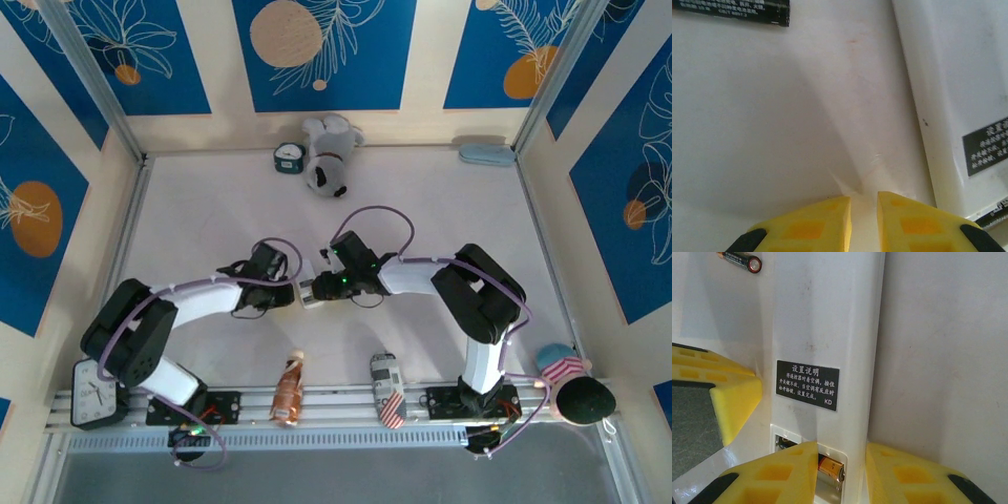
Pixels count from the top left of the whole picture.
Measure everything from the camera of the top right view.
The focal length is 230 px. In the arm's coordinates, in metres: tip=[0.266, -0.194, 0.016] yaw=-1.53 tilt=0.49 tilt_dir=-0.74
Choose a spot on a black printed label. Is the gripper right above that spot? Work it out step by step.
Black printed label: at (731, 0)
Spot straight below the gripper: (862, 202)
Error right in the image ≈ -0.041 m
Error up in the image ≈ 0.070 m
Image right, in the arm's axes = (cos(yaw), sin(yaw)) = (cos(-1.53), sin(-1.53)) = (0.041, -0.999)
Image up, in the arm's axes = (-sin(yaw), cos(yaw)) = (0.999, 0.041)
Move = error right × image right + error up × image up = -0.041 × (0.041, -0.999) + 0.070 × (0.999, 0.041) = (0.068, 0.044) m
New position = tip + move = (0.266, -0.194) + (0.068, 0.044) = (0.334, -0.150) m
Length of the move = √(0.068² + 0.044²) = 0.081 m
Lined up (within 0.02 m)? 0.081 ≥ 0.02, so no
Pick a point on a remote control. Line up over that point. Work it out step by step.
Remote control: at (963, 82)
Spot straight below the gripper: (862, 202)
Error right in the image ≈ 0.031 m
Error up in the image ≈ 0.047 m
Image right, in the arm's axes = (cos(yaw), sin(yaw)) = (cos(-1.53), sin(-1.53)) = (0.041, -0.999)
Image up, in the arm's axes = (-sin(yaw), cos(yaw)) = (0.999, 0.041)
Move = error right × image right + error up × image up = 0.031 × (0.041, -0.999) + 0.047 × (0.999, 0.041) = (0.048, -0.029) m
New position = tip + move = (0.266, -0.194) + (0.048, -0.029) = (0.314, -0.223) m
Length of the move = √(0.048² + (-0.029)²) = 0.056 m
Lined up before the move (within 0.02 m)? 0.056 ≥ 0.02, so no
